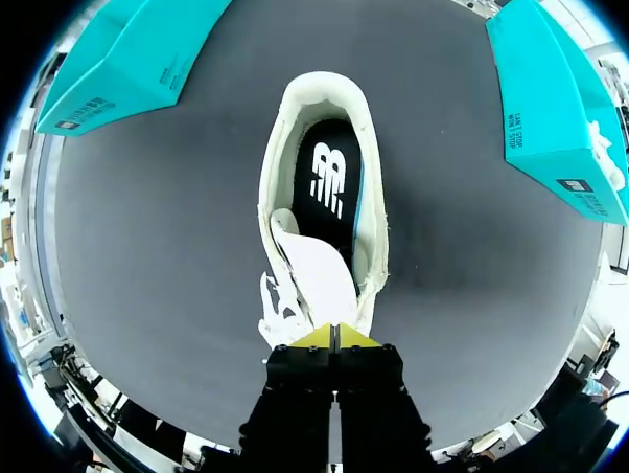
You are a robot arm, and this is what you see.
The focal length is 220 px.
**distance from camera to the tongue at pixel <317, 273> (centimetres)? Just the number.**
12.3

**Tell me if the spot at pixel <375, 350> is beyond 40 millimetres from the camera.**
yes

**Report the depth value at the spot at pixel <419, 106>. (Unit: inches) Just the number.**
7.5

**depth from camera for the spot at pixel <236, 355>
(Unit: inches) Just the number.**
9.7

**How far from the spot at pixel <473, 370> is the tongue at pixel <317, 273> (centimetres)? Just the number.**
34.7

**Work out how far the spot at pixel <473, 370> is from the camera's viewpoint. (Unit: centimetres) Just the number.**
24.0

